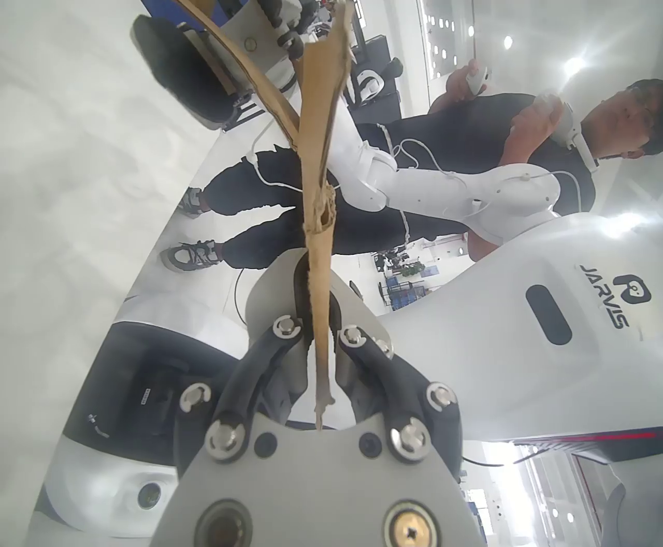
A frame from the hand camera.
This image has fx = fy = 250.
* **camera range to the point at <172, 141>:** 38.8 cm
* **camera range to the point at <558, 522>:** 313.2 cm
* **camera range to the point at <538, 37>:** 357.7 cm
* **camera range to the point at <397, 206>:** 54.7 cm
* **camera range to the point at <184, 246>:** 112.4 cm
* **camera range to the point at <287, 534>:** 4.5 cm
